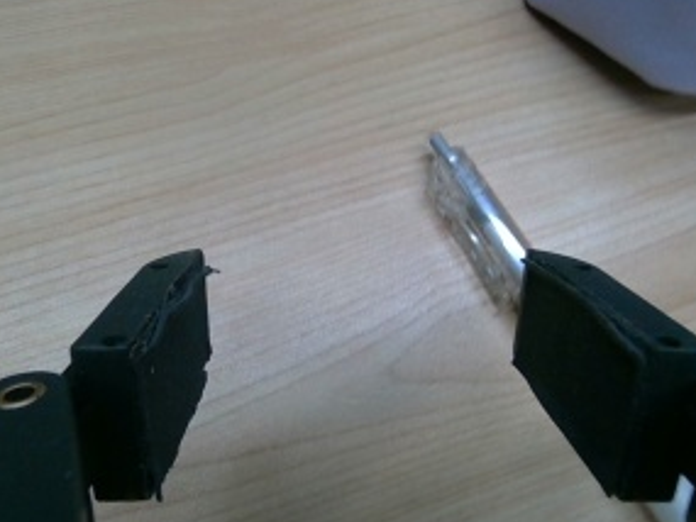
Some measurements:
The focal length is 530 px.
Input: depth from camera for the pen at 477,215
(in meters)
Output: It's roughly 0.154 m from the lens.
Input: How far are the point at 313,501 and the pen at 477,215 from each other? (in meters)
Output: That's roughly 0.088 m.
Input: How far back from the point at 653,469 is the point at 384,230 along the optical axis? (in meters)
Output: My estimate is 0.086 m.
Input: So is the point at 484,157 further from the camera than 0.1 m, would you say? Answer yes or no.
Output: Yes.
